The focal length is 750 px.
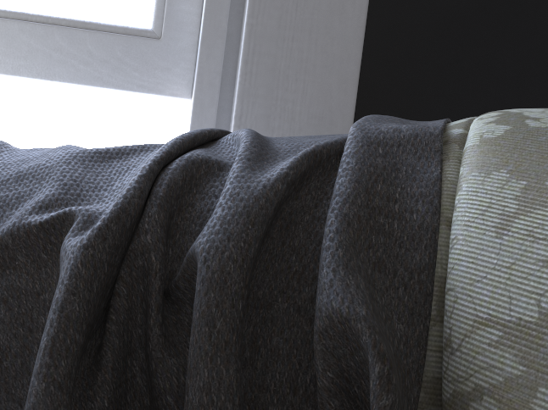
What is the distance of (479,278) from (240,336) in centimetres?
14

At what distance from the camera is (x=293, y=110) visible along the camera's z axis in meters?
1.12

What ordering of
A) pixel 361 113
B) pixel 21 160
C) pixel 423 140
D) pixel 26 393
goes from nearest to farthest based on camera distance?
1. pixel 26 393
2. pixel 423 140
3. pixel 21 160
4. pixel 361 113

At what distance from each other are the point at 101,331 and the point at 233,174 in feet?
0.47

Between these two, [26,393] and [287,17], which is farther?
[287,17]

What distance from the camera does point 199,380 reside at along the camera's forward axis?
1.42 ft

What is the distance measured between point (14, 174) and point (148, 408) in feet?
0.81

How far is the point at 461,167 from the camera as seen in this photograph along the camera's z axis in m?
0.51

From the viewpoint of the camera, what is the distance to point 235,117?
43.5 inches

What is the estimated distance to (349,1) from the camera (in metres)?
1.13

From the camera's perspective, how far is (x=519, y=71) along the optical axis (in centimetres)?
132

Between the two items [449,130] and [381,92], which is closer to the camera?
[449,130]

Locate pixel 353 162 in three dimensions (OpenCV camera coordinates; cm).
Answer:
(6, -3, 54)

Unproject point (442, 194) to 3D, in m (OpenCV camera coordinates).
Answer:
(0.11, -0.01, 0.51)

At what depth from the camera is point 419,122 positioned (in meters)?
0.63

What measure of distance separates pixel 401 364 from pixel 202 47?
2.55ft

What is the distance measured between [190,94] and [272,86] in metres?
0.14

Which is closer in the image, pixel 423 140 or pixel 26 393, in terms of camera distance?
pixel 26 393

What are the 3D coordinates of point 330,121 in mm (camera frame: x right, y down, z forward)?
(83, -123, 1126)

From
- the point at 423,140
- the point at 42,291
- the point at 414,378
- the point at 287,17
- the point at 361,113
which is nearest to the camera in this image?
the point at 414,378

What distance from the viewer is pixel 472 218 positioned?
471 mm

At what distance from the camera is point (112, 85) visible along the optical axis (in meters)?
1.16

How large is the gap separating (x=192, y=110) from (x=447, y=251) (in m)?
0.70
